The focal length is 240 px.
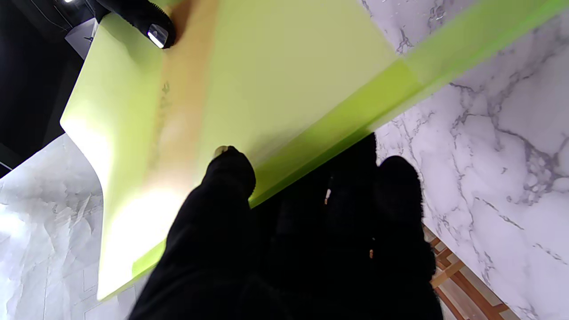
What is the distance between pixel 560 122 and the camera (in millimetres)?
170

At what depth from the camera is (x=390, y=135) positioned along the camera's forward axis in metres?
0.375

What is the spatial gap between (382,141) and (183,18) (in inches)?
13.26

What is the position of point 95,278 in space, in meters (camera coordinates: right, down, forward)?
(-0.446, 0.262, 0.584)

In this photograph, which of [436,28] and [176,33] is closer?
[176,33]

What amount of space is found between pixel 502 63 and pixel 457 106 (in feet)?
0.194

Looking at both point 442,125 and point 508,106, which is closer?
point 508,106

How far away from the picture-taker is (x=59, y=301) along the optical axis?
568 millimetres

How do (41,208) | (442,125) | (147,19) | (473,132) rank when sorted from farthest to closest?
(41,208) > (442,125) > (473,132) > (147,19)

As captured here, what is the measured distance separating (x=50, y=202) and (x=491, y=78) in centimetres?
106.9

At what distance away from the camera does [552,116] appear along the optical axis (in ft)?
0.568

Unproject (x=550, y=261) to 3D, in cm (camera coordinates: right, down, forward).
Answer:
(26.2, 8.8, 22.9)

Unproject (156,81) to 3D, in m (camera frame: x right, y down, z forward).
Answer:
(-0.102, -0.074, 0.202)

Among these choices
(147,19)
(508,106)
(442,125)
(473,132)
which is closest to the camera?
(147,19)

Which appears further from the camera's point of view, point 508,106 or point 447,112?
point 447,112

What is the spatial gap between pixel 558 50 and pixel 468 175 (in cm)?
15.1

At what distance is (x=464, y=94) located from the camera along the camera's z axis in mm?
229

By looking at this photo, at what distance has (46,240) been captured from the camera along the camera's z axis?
2.221ft

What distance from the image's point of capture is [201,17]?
7.01 inches

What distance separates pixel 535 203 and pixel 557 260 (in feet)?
0.205

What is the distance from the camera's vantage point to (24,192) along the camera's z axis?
2.634 ft

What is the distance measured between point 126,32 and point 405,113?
0.324m

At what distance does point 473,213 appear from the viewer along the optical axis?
293mm
